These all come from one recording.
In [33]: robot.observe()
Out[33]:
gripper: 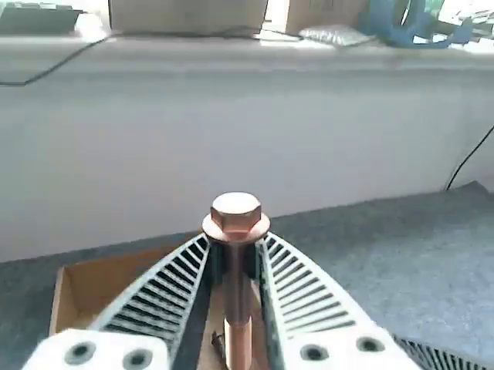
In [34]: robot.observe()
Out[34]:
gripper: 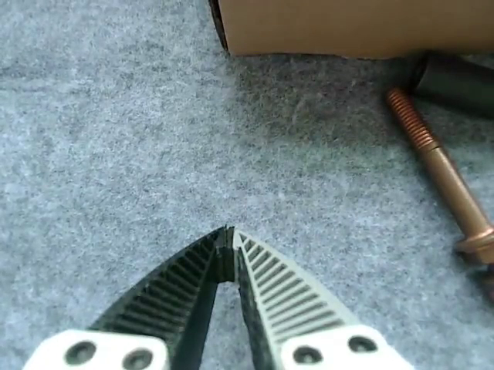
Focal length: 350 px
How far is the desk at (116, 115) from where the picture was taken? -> About 14.5 cm
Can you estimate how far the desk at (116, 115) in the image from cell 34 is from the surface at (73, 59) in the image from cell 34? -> About 3.2 cm
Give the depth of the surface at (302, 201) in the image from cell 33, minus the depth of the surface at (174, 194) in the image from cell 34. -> 44.0 cm
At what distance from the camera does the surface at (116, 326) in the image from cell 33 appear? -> About 7.9 cm
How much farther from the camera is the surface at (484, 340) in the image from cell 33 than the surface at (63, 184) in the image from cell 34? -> 26.1 cm
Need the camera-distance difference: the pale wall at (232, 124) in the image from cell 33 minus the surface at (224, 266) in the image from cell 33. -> About 34.6 cm
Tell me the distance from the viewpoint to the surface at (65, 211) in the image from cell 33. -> About 44.1 cm
